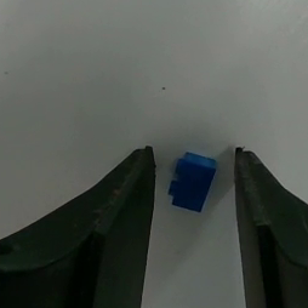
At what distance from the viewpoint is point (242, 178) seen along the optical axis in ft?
0.405

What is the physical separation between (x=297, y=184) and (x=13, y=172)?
9.1 centimetres

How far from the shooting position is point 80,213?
0.317 ft

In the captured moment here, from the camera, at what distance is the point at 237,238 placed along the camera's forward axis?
161mm

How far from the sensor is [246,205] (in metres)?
0.119

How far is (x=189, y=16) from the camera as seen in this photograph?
135mm

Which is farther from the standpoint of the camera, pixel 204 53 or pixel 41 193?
pixel 41 193

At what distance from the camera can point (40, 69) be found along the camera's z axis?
0.145 meters

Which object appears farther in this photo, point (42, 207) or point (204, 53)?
point (42, 207)

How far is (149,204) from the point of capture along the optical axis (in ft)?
0.506

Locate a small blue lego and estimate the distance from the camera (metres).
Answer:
(194, 181), 0.149 metres

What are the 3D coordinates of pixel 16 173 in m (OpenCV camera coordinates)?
(-0.043, 0.006, 0.158)

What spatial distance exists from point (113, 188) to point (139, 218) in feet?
0.082

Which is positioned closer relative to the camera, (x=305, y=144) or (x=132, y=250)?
(x=132, y=250)

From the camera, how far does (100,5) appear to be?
136mm

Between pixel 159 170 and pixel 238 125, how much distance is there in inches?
1.14

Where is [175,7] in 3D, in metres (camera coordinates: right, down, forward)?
(0.006, -0.042, 0.135)

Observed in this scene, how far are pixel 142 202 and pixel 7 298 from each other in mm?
89
